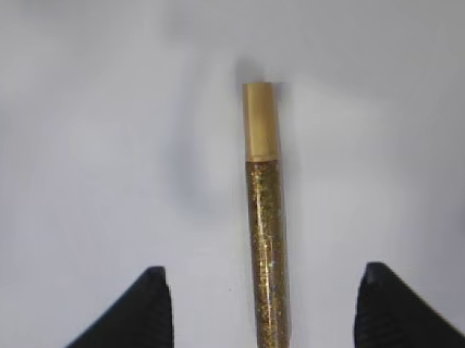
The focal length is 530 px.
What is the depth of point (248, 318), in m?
0.24
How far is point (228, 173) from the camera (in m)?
0.23
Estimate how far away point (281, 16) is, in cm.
22.1
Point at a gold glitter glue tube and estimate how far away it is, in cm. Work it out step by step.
Location: (265, 190)
Opposite edges: (251, 235), (284, 233)
Apparent size = √((284 − 251)² + (235 − 233)²) = 33 px
Physical size ≈ 1.4 cm
Depth = focal length × physical size ÷ apparent size = 530 × 1.4 ÷ 33 = 22.5 cm
